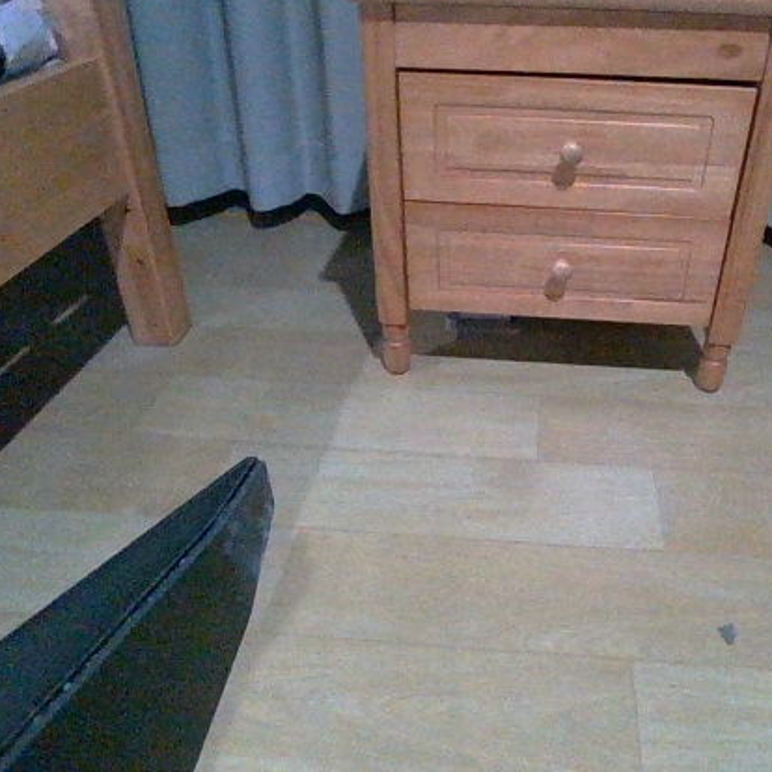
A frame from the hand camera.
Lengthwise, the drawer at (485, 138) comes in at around 14 inches.
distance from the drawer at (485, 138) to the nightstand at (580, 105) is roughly 4 inches
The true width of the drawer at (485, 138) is 5 inches.
